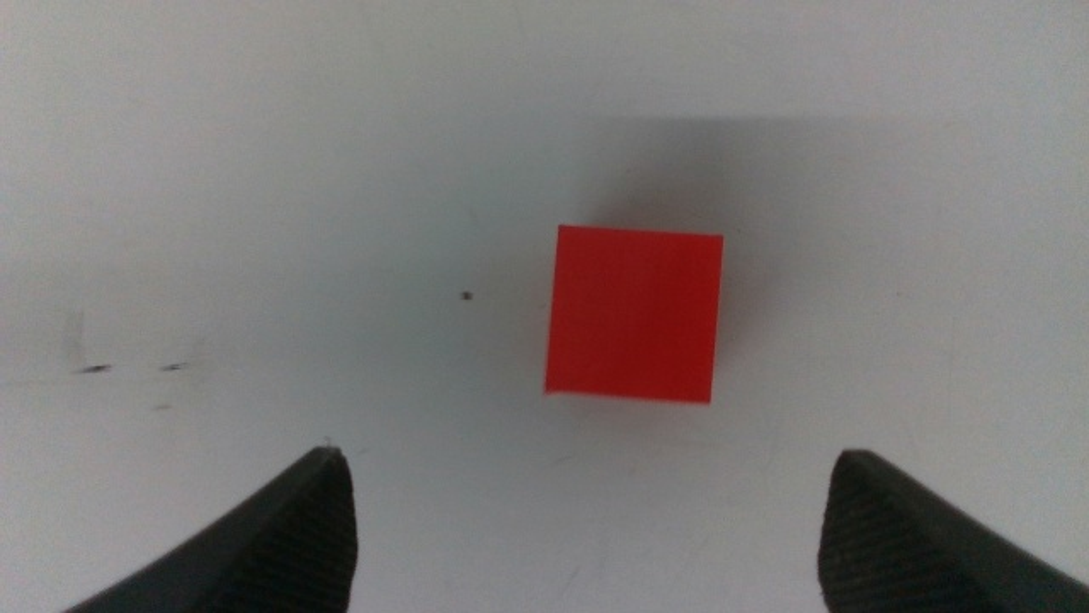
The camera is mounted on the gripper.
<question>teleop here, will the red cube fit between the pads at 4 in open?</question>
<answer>yep</answer>
